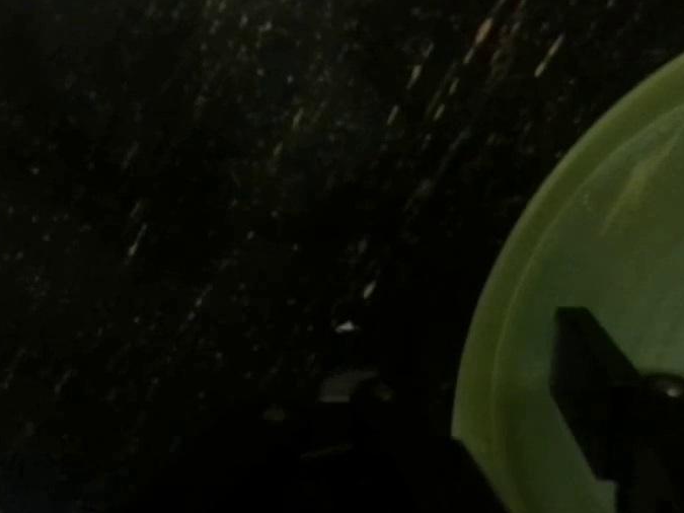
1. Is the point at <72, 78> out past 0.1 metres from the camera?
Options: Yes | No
Yes
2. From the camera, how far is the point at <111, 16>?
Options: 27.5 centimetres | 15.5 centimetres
15.5 centimetres
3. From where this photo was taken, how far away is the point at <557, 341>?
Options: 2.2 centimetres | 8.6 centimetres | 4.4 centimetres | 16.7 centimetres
16.7 centimetres
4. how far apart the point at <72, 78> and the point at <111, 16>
1.5 centimetres
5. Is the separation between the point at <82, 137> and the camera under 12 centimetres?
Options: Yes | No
No
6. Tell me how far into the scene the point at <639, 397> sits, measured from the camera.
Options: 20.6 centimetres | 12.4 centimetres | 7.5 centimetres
12.4 centimetres
